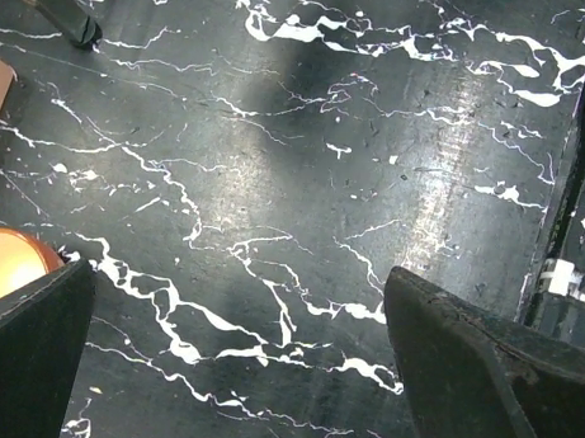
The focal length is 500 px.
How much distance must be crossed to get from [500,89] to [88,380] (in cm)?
32.0

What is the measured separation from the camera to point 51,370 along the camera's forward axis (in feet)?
0.371

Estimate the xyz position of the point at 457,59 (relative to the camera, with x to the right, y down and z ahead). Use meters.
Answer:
(0.104, -0.102, 0.326)

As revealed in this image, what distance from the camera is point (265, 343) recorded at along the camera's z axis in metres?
0.310

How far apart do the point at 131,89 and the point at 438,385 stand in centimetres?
28.3

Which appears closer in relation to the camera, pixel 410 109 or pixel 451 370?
pixel 451 370

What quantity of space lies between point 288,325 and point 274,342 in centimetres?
1.3

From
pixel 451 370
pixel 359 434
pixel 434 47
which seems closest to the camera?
pixel 451 370

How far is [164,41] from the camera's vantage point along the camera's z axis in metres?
0.327

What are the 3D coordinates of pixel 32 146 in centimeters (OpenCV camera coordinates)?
(-17.6, -4.9, 32.1)

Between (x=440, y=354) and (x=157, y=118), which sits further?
(x=157, y=118)

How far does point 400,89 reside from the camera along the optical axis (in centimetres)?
32.4

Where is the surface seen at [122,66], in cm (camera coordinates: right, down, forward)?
(-11.5, -10.3, 32.6)

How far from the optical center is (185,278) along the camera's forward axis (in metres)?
0.313

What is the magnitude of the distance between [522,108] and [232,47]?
0.615 feet

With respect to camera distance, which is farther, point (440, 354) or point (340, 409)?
point (340, 409)

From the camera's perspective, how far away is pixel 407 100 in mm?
324

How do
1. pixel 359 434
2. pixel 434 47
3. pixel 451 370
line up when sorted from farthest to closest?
pixel 434 47
pixel 359 434
pixel 451 370

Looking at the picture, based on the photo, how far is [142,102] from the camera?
0.323 m

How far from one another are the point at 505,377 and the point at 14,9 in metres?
0.378

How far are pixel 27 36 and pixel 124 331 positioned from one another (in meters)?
0.215

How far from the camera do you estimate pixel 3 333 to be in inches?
3.56

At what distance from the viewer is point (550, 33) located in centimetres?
32.8
